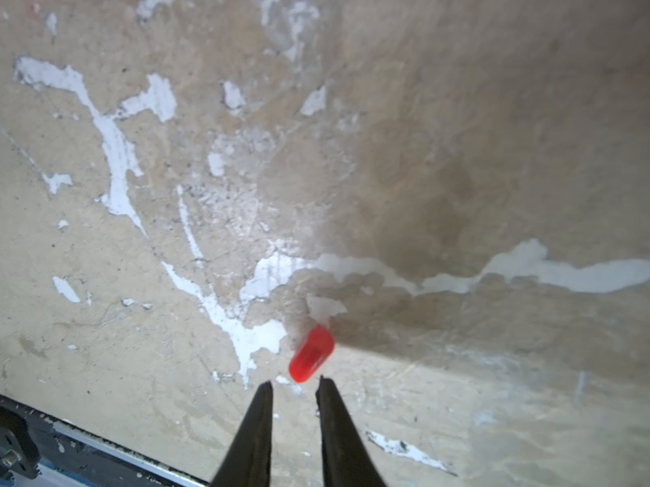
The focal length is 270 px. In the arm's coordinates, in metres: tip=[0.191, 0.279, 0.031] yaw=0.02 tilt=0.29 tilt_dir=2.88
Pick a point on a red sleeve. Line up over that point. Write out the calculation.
Red sleeve: pixel (311, 355)
Going straight down, the gripper lands at: (307, 363)
Offset right in the picture ≈ 0.002 m
Offset up in the picture ≈ 0.003 m
Picture right, in the arm's axes = (cos(yaw), sin(yaw)) = (cos(0.02), sin(0.02)) = (1.000, 0.020)
Picture up, in the arm's axes = (-sin(yaw), cos(yaw)) = (-0.020, 1.000)
Move = offset right * picture right + offset up * picture up = 0.002 * (1.000, 0.020) + 0.003 * (-0.020, 1.000) = (0.002, 0.003) m
Goal = tip + move = (0.191, 0.279) + (0.002, 0.003) = (0.193, 0.282) m
Length of the move = sqrt(0.002^2 + 0.003^2) = 0.004 m
Lined up already (within 0.02 m)? 0.004 < 0.02, so yes
